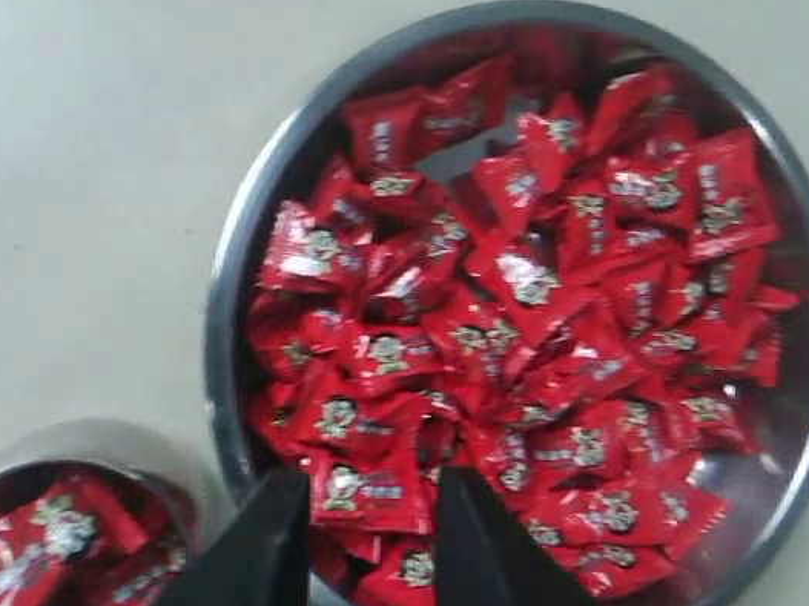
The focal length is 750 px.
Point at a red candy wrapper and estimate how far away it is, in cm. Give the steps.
Pixel: (379, 121)
Opposite edges: (382, 96), (398, 167)
Apparent size = √((398 - 382)² + (167 - 96)²) = 73 px
True size ≈ 2.5 cm
Distance from the camera = focal length · true size / apparent size = 750 · 2.5 / 73 = 25.7 cm
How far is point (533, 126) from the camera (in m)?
0.278
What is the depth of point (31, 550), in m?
0.186
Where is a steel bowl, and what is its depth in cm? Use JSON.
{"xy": [605, 43], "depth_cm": 27.3}
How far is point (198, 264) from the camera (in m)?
0.275
